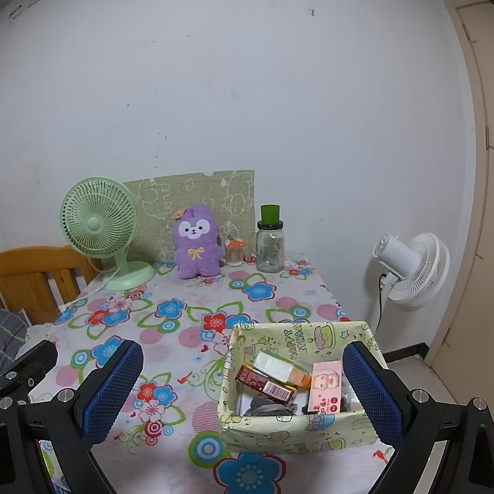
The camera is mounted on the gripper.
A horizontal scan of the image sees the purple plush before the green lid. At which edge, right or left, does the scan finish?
Right

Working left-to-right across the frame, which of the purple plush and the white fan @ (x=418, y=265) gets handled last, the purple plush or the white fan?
The white fan

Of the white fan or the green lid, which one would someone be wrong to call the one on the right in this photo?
The green lid

